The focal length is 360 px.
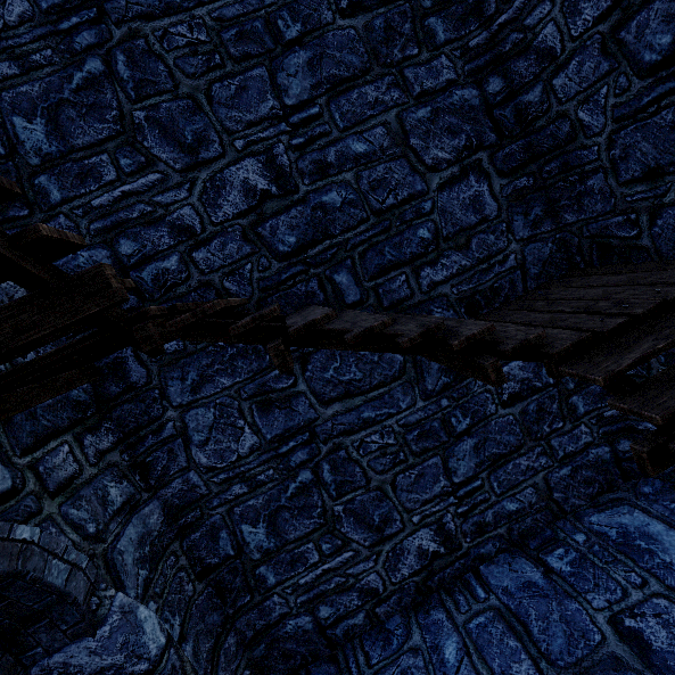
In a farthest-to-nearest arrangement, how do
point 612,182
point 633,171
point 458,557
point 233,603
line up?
point 458,557
point 233,603
point 612,182
point 633,171

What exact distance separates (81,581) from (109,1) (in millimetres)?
5387

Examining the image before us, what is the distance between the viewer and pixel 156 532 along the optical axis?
4014mm

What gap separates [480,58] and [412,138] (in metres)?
1.24

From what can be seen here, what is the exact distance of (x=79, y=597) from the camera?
270cm

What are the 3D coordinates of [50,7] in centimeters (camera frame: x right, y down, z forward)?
(-290, -334, 361)

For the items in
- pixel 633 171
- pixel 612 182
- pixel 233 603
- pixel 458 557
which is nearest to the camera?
pixel 633 171

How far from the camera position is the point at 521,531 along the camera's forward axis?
5.12m

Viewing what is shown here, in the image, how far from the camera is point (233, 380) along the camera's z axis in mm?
4294

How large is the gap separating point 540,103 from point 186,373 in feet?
16.8

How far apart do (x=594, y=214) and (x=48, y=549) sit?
19.7 ft

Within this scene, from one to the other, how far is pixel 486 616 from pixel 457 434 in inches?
83.4

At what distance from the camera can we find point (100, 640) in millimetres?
2769

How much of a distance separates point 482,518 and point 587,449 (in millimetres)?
1791

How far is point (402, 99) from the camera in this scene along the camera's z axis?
4232 mm

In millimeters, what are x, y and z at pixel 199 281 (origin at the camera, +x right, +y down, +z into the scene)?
(-1565, -636, 4113)

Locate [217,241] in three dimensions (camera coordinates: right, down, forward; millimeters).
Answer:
(-1356, -1086, 4096)

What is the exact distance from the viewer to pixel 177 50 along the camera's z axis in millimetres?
3820

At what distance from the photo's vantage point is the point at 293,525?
4.60 m

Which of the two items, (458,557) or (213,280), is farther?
(458,557)

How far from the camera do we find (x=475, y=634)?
432 cm

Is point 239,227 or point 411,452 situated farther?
point 411,452

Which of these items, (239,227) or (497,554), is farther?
(497,554)
